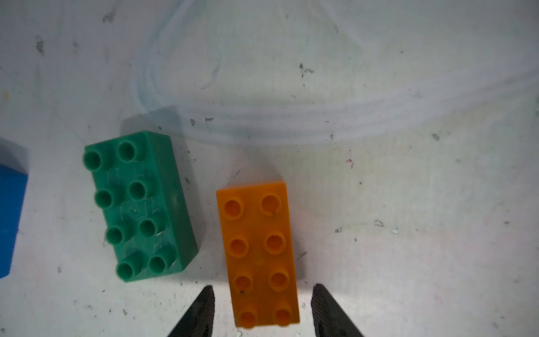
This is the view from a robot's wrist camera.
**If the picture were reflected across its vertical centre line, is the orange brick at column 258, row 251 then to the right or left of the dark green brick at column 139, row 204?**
left

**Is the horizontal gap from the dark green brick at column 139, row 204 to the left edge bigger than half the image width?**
no

